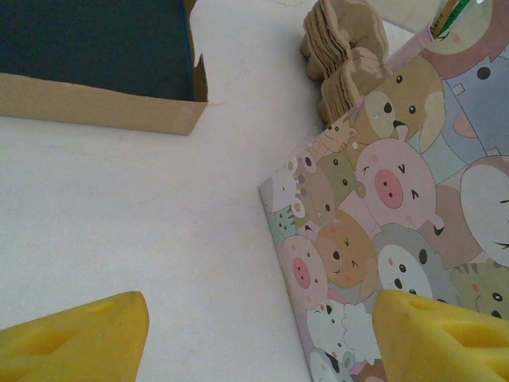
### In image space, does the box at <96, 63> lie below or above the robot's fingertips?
above

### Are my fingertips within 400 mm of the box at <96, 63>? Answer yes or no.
yes

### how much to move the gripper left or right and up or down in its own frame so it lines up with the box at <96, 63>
left: 152 mm; up: 54 mm

